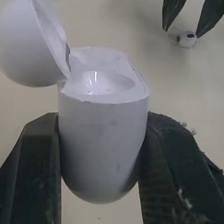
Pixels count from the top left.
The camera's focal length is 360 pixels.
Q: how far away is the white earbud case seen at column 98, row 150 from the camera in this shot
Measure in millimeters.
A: 77 mm
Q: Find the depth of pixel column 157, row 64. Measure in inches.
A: 12.0 in
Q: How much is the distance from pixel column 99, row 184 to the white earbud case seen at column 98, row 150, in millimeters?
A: 9 mm
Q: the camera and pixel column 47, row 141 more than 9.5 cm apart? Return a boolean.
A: false
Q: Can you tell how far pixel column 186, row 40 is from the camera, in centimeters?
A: 34.5 cm
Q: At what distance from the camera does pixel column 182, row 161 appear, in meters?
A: 0.071 m
